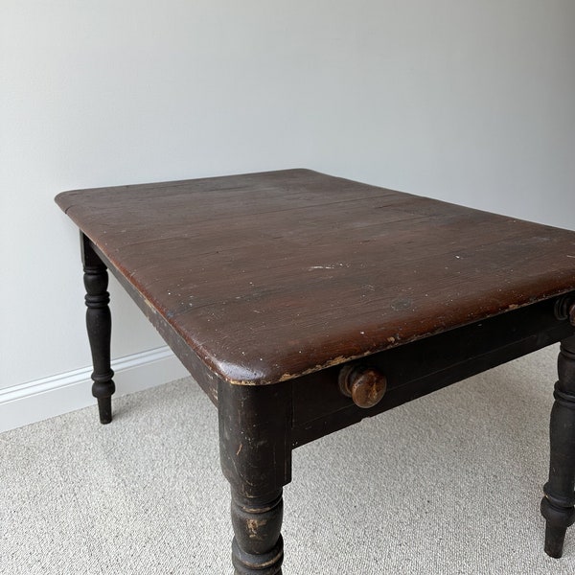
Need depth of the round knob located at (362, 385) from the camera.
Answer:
around 108.4cm
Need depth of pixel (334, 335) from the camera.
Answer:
around 105.1cm
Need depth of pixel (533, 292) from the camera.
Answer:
around 117.4cm
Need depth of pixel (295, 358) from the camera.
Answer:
around 102.0cm
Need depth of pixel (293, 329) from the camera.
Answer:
around 106.2cm
